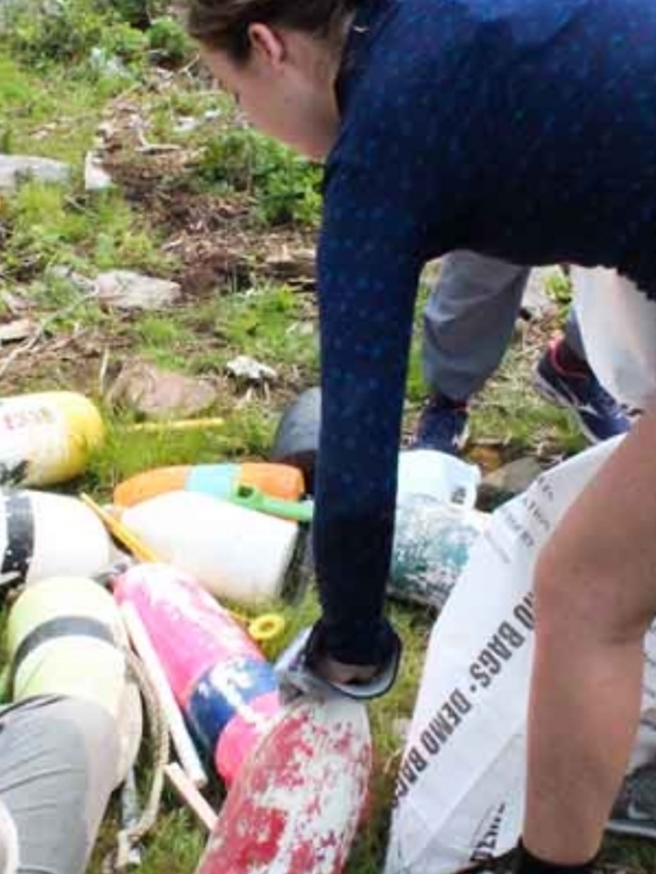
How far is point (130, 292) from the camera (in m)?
4.219
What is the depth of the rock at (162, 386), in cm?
366.0
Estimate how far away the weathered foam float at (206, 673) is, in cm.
259.2
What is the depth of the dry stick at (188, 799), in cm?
245.1
